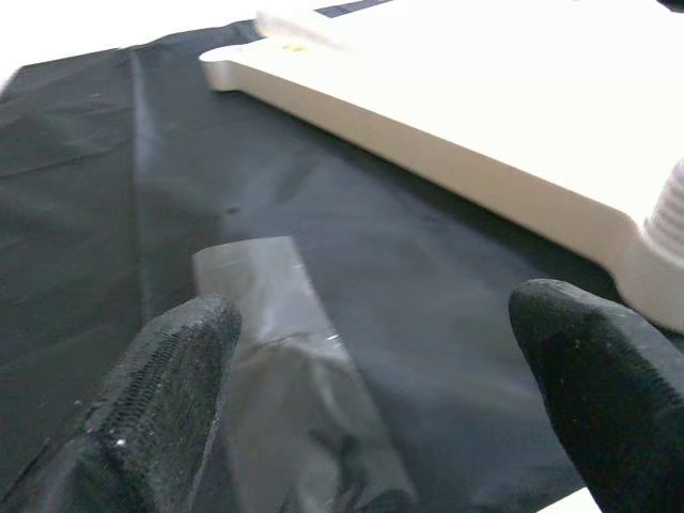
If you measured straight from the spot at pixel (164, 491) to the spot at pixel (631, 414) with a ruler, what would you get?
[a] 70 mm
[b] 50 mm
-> [a]
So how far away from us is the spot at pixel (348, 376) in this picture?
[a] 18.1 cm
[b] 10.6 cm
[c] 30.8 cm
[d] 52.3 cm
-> [a]
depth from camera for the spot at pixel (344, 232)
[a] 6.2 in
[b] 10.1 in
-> [b]
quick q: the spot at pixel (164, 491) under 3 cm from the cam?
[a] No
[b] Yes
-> [a]
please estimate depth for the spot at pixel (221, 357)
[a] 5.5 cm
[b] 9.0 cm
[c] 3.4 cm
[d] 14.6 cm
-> [b]
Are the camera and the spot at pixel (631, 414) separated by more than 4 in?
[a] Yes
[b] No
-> [b]
